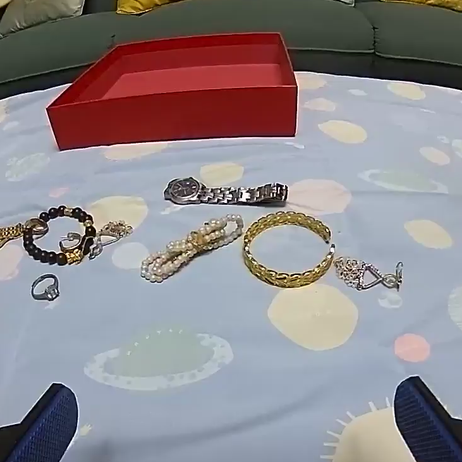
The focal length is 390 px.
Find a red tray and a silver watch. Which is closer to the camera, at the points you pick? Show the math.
Red tray: at (135, 105), depth ≈ 32.2 cm
Silver watch: at (184, 190), depth ≈ 28.2 cm
Compare the depths: 28.2 < 32.2
Closer: silver watch
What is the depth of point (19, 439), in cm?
7.5
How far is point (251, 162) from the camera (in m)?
0.31
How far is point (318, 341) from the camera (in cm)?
19.1
